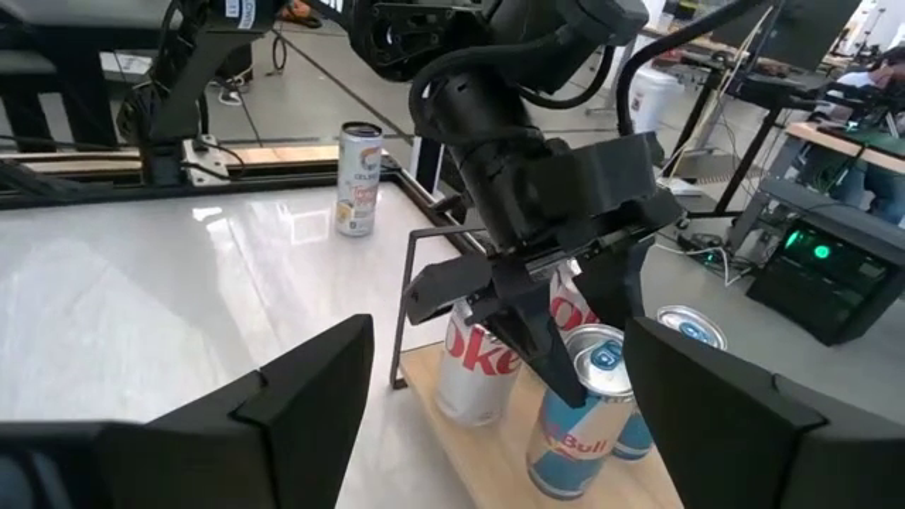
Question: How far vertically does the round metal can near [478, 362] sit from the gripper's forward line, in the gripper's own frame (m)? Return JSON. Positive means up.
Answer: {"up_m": -0.141}

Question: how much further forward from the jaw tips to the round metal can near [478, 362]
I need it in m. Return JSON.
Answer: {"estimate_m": 0.202}

